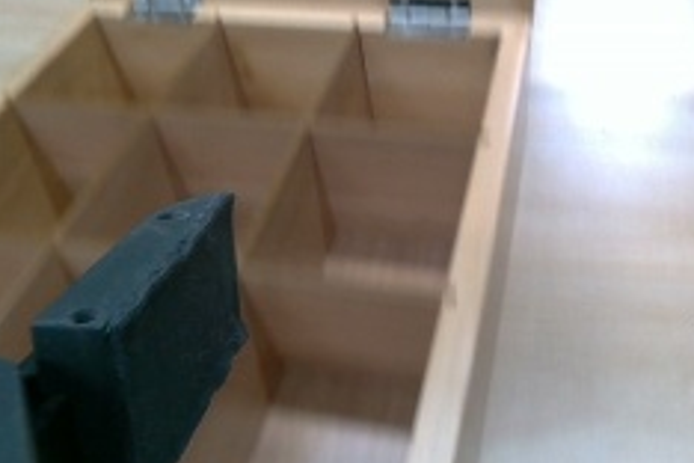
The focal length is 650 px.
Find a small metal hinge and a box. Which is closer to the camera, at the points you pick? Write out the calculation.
Small metal hinge: pixel (425, 16), depth ≈ 29.4 cm
Box: pixel (253, 75), depth ≈ 32.7 cm
Comparison: 29.4 < 32.7
Answer: small metal hinge
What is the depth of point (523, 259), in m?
0.29
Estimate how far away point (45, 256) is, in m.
0.21
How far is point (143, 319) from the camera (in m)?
0.07
